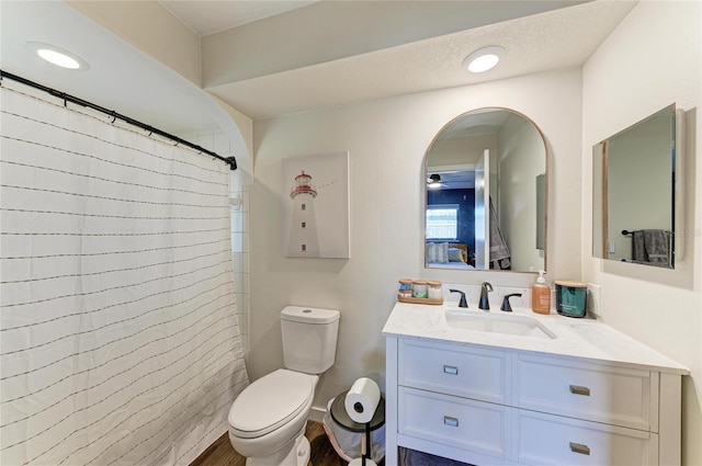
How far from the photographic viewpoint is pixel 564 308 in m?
1.22

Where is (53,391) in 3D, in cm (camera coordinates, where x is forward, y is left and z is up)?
(92, 108, -58)

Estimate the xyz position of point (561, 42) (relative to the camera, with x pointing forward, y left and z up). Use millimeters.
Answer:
(1093, -908, 825)

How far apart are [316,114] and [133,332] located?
1.58 meters

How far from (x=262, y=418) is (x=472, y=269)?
1.29m

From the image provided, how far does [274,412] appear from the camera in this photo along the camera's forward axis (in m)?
1.18

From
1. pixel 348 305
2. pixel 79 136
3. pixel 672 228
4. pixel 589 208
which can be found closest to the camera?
pixel 672 228

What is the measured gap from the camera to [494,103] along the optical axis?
4.51 feet

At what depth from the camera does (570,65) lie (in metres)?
1.25

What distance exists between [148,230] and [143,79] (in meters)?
0.84

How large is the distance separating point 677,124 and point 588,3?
1.73ft

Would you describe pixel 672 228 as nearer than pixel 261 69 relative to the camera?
Yes

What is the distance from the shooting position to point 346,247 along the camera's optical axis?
1.63 metres

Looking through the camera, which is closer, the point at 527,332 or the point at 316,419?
the point at 527,332

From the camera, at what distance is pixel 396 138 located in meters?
1.54

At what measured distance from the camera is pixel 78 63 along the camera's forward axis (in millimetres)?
1233

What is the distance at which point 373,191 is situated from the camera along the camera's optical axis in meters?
1.59

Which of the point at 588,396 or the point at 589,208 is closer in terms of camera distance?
the point at 588,396

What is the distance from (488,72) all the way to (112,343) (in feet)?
7.17

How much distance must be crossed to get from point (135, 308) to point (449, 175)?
174 cm

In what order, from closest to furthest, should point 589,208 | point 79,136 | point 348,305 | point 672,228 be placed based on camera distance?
point 672,228, point 79,136, point 589,208, point 348,305

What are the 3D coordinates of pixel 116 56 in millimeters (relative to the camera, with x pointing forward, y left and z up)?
(1182, 1095, 825)

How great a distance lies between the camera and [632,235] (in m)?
0.97
